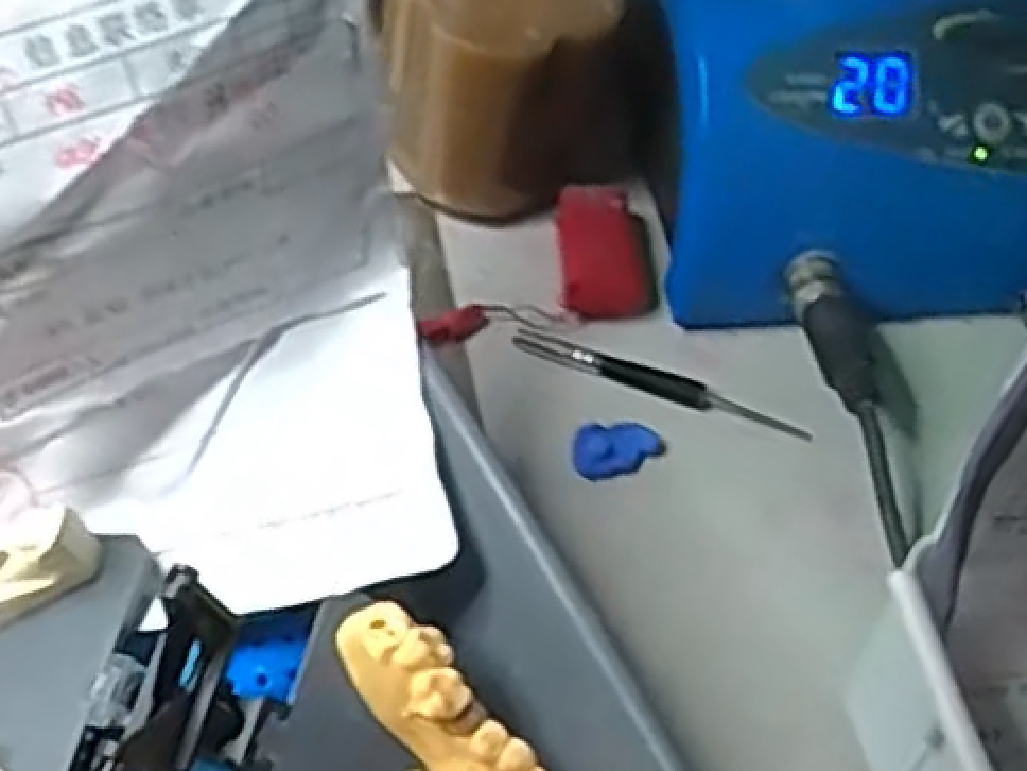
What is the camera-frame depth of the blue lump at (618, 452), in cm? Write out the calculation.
Edges: (571, 452), (666, 450)
Physical span across the line of sight ~ 2.7 cm
Span in pixels = sqrt((666 - 571)**2 + (452 - 450)**2) = 95 px
Focal length ~ 1280 px
Distance = focal length * physical span / span in pixels = 1280 * 2.7 / 95 = 36.4 cm
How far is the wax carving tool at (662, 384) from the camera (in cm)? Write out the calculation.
Edges: (514, 334), (810, 433)
Physical span across the line of sight ~ 9.2 cm
Span in pixels = sqrt((810 - 514)**2 + (433 - 334)**2) = 312 px
Distance = focal length * physical span / span in pixels = 1280 * 9.2 / 312 = 37.7 cm
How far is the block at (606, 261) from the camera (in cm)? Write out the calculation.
Edges: (606, 186), (606, 320)
Physical span across the line of sight ~ 4.2 cm
Span in pixels = 320 - 186 = 134 px
Distance = focal length * physical span / span in pixels = 1280 * 4.2 / 134 = 40.1 cm
